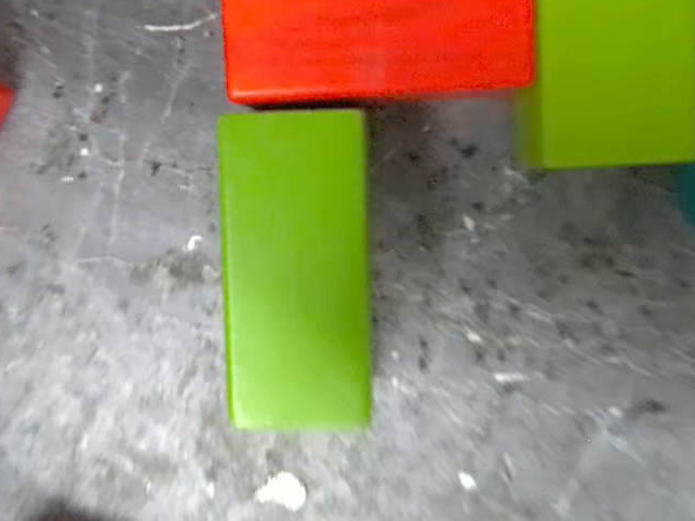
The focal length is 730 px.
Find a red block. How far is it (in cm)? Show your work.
Location: (396, 12)
Edges: (223, 23), (533, 2)
Size in pixels = sqrt((533 - 223)**2 + (23 - 2)**2) = 311 px
Real size ~ 5.9 cm
Depth = focal length * real size / size in pixels = 730 * 5.9 / 311 = 13.8 cm
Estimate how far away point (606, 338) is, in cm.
17.0
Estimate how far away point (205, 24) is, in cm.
16.9
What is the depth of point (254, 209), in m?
0.143
